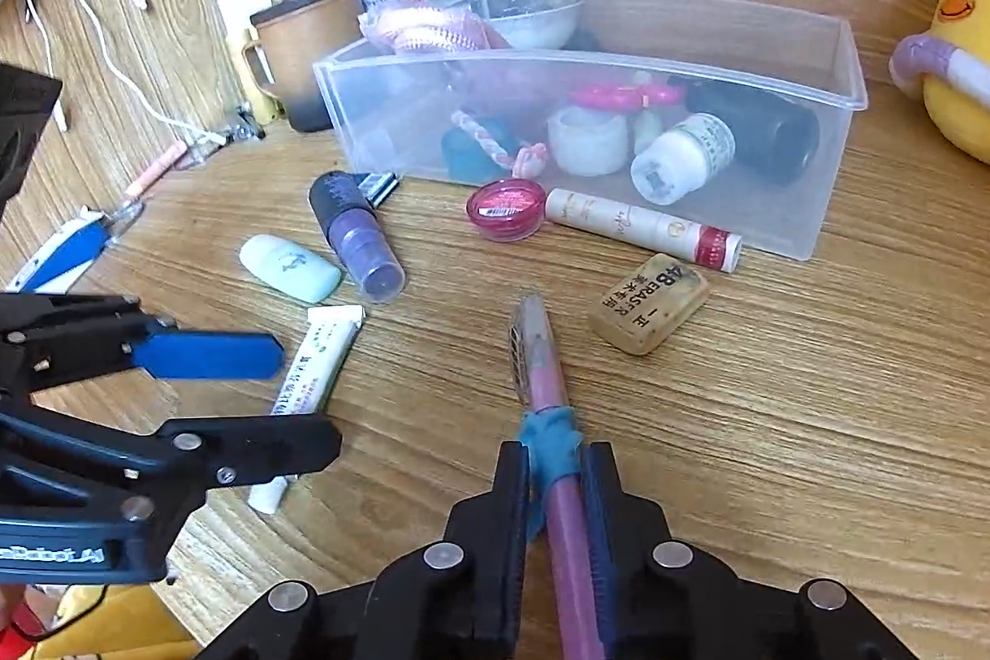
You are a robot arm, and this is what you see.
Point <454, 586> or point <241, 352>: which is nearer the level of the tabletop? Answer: Point <241, 352>
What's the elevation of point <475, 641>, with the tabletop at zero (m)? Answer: 0.050 m
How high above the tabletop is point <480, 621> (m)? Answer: 0.049 m
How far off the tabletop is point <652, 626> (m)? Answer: 0.046 m
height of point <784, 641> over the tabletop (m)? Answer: 0.045 m
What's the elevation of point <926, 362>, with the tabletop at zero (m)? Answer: 0.000 m
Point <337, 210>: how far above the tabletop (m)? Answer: 0.024 m
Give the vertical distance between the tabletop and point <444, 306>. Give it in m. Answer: 0.000 m
